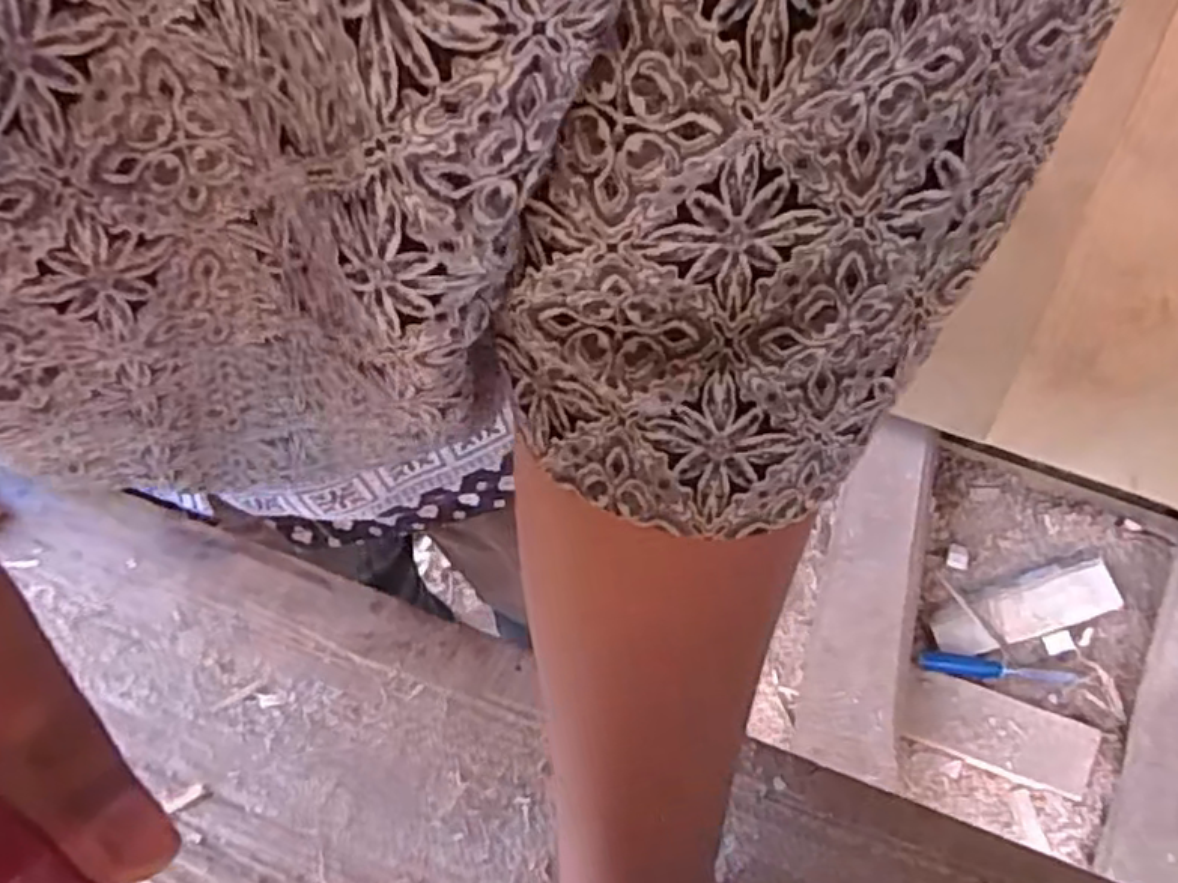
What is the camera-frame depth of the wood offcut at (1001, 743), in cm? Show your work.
Edges: (903, 697), (1094, 768)
Physical span across the line of sight ~ 24.3 cm
Span in the image = sqrt((1094 - 903)**2 + (768 - 697)**2) = 204 px
Focal length ~ 950 px
Distance from the camera = focal length * physical span / span in the image = 950 * 24.3 / 204 = 113.2 cm
